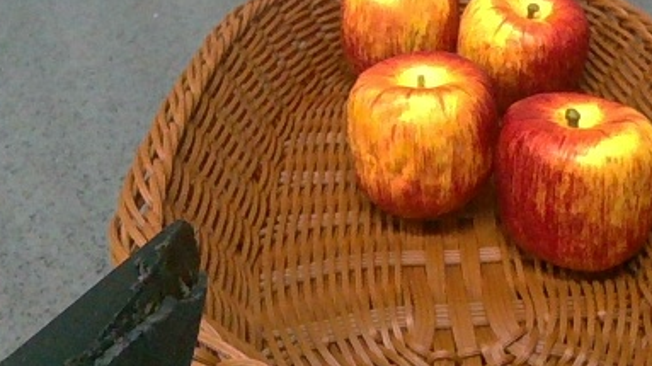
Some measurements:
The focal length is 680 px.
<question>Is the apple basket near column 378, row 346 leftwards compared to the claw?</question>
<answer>yes</answer>
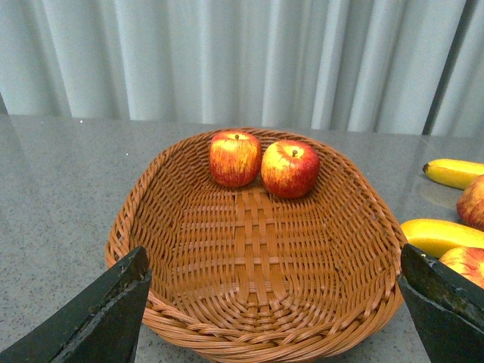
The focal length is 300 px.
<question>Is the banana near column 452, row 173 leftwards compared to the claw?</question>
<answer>no</answer>
